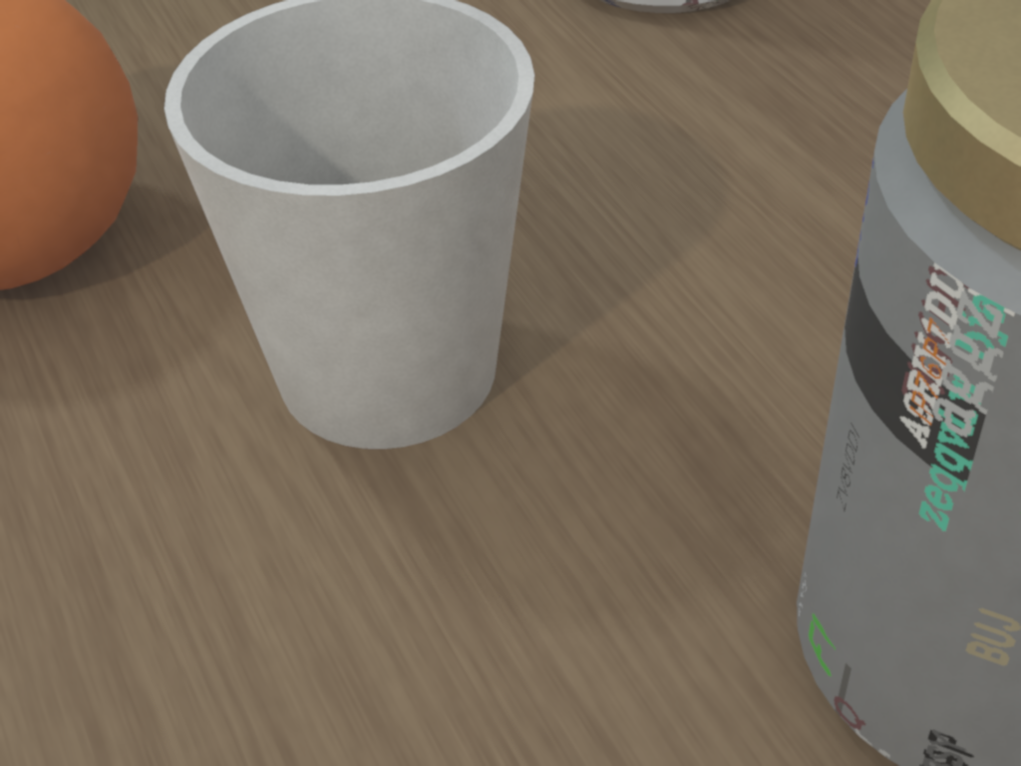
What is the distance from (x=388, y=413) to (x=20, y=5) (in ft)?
0.414

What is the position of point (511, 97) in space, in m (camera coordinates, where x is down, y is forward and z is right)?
(-0.057, 0.290, 0.000)

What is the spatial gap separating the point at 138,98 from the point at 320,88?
0.126 meters

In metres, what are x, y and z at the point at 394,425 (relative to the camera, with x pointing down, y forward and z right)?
(0.009, 0.312, -0.025)

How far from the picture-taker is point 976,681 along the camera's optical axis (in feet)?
0.746

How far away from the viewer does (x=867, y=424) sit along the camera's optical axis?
0.217 metres

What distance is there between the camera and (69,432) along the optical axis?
0.326 metres

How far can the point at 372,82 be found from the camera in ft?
1.040

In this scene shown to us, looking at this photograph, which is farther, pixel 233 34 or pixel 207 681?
pixel 233 34

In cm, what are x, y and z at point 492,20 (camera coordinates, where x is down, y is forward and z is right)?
(-7.4, 29.7, -0.4)

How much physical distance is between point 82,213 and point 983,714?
0.734 ft

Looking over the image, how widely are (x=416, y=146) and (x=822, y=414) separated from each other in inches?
4.27

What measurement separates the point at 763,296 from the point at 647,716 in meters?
0.122

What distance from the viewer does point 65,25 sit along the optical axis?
33.3 centimetres

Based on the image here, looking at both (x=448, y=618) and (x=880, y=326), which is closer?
(x=880, y=326)

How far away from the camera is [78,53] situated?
330 mm

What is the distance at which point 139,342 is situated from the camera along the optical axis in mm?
346

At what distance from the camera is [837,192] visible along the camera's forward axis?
1.240 feet

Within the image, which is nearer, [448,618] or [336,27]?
[448,618]

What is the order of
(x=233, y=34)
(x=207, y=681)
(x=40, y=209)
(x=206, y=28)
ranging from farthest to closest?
(x=206, y=28), (x=40, y=209), (x=233, y=34), (x=207, y=681)

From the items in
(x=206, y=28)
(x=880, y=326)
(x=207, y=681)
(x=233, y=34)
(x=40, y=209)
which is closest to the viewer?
(x=880, y=326)

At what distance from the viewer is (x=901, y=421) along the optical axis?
8.17 inches
